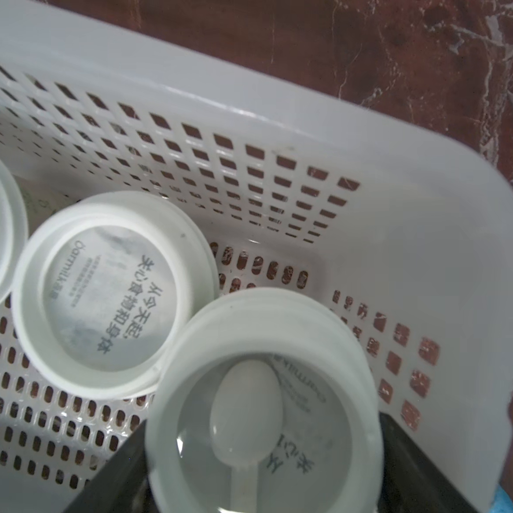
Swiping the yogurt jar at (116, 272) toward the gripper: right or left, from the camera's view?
right
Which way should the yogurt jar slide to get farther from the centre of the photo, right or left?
left
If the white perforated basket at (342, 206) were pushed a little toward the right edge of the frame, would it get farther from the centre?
yes
